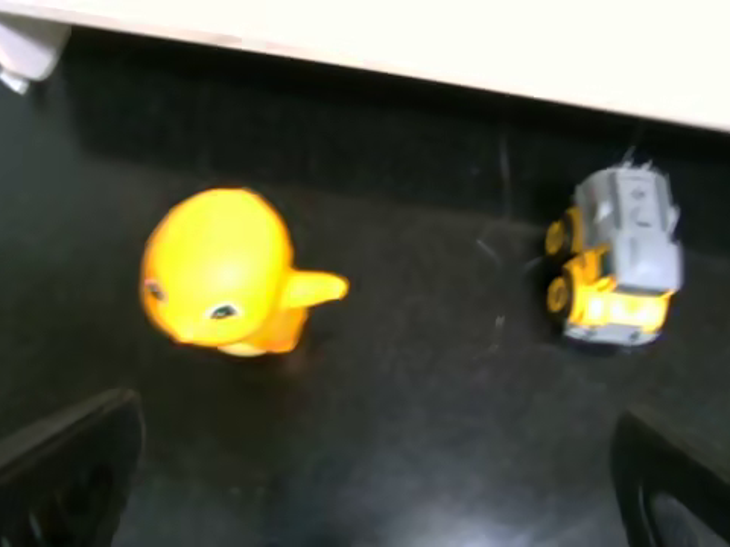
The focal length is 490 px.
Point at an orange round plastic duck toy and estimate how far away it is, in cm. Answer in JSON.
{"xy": [219, 274], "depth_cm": 19.6}
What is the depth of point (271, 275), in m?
0.210
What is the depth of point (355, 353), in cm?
31.7
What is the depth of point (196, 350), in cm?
31.4
